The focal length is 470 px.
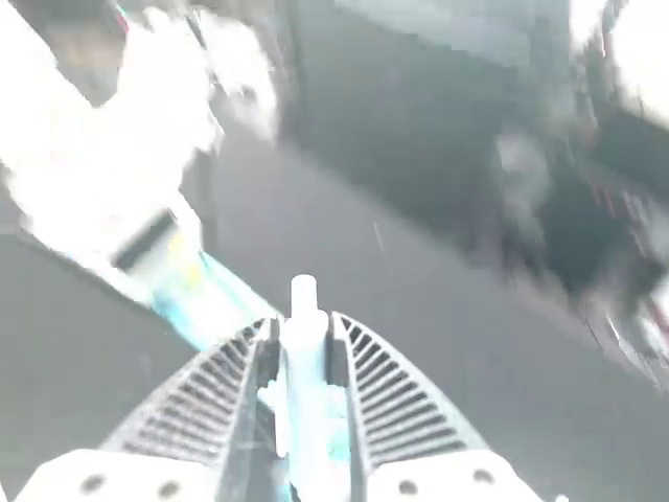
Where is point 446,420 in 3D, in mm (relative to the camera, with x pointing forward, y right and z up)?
(88, 19, -31)

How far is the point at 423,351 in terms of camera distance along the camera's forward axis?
408 mm

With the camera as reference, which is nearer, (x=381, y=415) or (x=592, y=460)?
(x=381, y=415)

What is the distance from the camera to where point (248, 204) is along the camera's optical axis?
494 mm

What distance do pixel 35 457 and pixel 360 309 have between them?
0.260 meters

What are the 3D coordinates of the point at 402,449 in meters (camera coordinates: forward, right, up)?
(0.082, 0.010, -0.034)

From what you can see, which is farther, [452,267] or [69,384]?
[452,267]

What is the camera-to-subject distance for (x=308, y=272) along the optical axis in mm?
445

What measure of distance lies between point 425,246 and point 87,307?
0.320 m

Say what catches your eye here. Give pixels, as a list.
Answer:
- white pen [303,315]

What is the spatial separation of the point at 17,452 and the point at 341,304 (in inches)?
10.08

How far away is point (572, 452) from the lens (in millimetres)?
369

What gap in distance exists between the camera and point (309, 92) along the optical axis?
0.775 metres

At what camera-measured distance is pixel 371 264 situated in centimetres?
46.7

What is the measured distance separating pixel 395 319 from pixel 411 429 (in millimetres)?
342

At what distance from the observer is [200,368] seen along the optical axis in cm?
9.9

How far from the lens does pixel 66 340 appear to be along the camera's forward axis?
0.360 metres

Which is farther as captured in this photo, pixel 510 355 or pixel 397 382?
pixel 510 355
